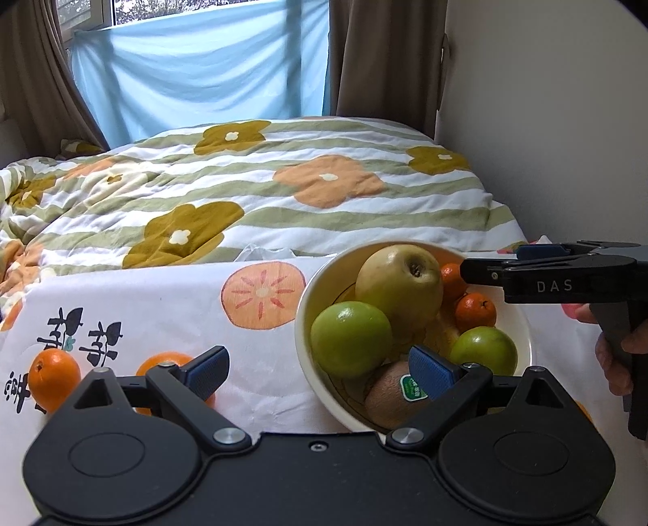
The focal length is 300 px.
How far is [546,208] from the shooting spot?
0.702 metres

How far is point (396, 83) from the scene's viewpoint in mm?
1136

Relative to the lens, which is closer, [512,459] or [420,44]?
[512,459]

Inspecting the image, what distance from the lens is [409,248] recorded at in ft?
0.744

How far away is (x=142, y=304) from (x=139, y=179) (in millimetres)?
759

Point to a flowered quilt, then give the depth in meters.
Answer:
(284, 190), 0.732 meters

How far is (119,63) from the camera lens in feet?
3.048

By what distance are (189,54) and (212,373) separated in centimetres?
152.7

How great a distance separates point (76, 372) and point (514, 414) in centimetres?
29.2

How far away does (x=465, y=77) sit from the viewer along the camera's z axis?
90.8 centimetres

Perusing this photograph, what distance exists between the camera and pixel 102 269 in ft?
1.849

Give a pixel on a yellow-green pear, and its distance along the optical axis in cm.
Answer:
(399, 283), 21.0 cm

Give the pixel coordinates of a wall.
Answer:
(567, 121)

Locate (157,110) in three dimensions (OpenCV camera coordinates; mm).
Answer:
(-808, -855, 1174)

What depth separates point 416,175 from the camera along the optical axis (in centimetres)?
81.2

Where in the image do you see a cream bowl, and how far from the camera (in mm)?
[302, 308], 227 mm

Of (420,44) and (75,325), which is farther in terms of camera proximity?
(420,44)

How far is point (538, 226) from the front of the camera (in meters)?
0.753

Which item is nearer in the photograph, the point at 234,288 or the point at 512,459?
the point at 512,459

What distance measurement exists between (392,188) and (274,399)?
690mm

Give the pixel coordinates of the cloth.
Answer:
(162, 308)

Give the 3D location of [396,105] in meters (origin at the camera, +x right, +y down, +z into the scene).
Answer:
(0.367, -0.827, 1.217)

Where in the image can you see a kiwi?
(389, 399)
